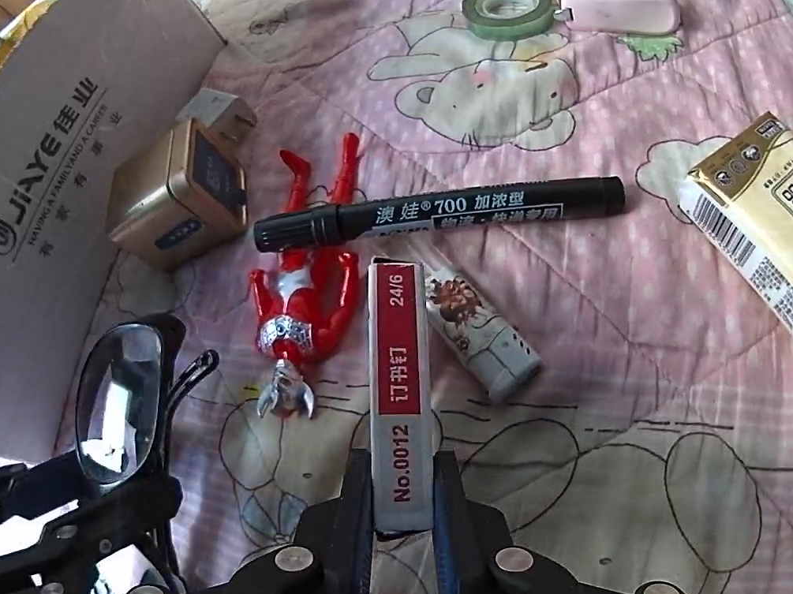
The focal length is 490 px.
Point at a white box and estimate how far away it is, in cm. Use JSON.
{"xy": [395, 284], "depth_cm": 12.5}
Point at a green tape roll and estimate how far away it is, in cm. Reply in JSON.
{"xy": [505, 10], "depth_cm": 20.5}
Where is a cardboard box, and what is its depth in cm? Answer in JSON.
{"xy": [176, 199], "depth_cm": 18.2}
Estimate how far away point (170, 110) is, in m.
0.264
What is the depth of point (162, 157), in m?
0.187
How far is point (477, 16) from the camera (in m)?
0.206
